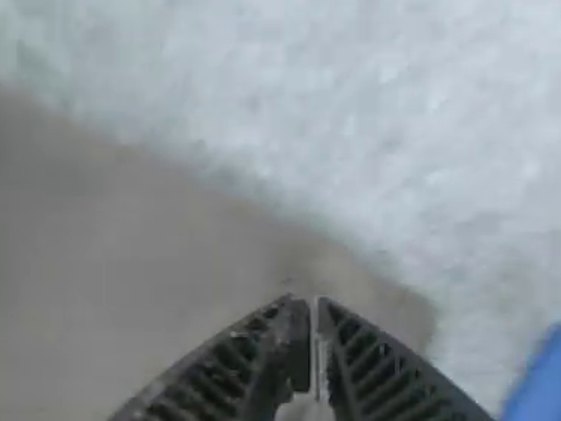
| pixel column 157, row 330 → pixel column 284, row 159 length (cm) | 7 |
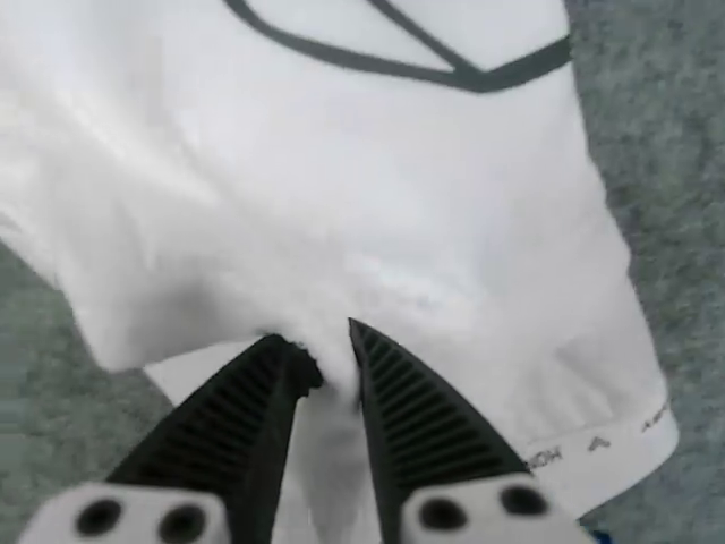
| pixel column 256, row 49 → pixel column 111, row 35 length (cm) | 3 |
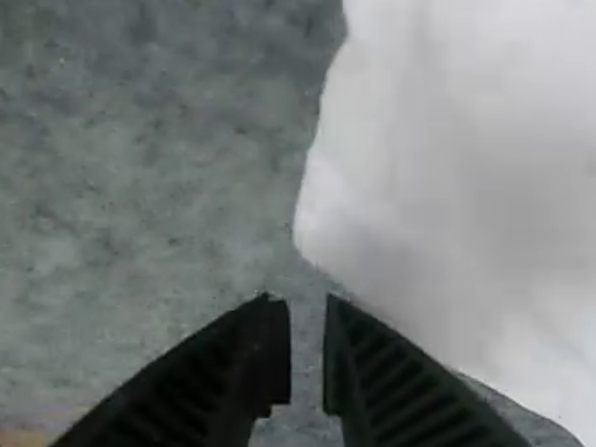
| pixel column 97, row 233 → pixel column 34, row 43 length (cm) | 4 |
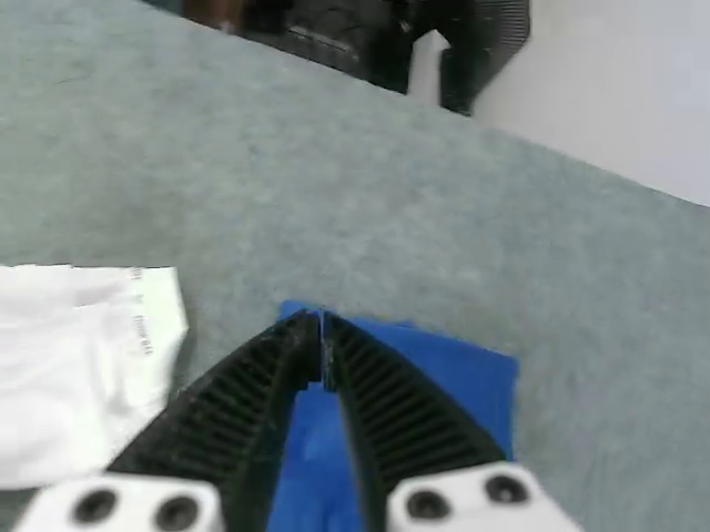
| pixel column 173, row 302 → pixel column 598, row 59 length (cm) | 72 |
